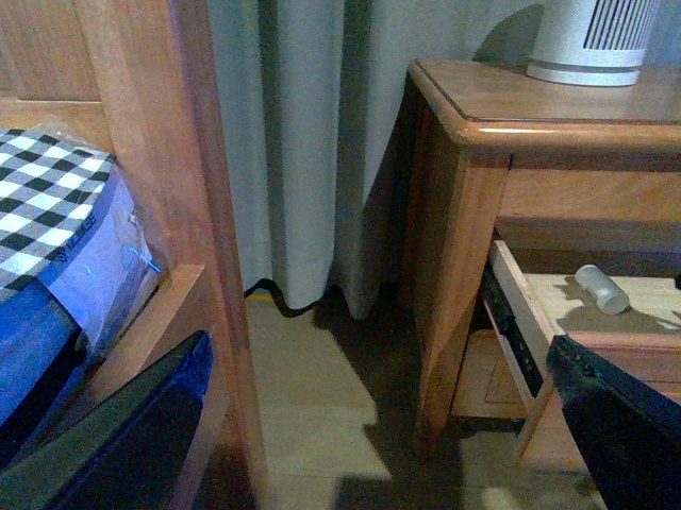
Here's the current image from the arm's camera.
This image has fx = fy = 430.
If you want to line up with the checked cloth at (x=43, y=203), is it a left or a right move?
My answer: left.
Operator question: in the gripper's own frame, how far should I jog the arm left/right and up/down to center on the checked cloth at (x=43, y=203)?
In the gripper's frame, pointing the fingers straight at the checked cloth at (x=43, y=203) calls for a shift of 18 cm to the left and 2 cm down.
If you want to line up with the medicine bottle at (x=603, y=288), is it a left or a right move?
My answer: right.
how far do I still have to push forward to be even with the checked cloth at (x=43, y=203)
Roughly 15 cm ahead of the tips.
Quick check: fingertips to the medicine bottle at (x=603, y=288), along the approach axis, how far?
The medicine bottle at (x=603, y=288): 25 cm.
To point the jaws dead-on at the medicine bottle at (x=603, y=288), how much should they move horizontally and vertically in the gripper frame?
It's 24 cm to the right and 15 cm down in the gripper's frame.
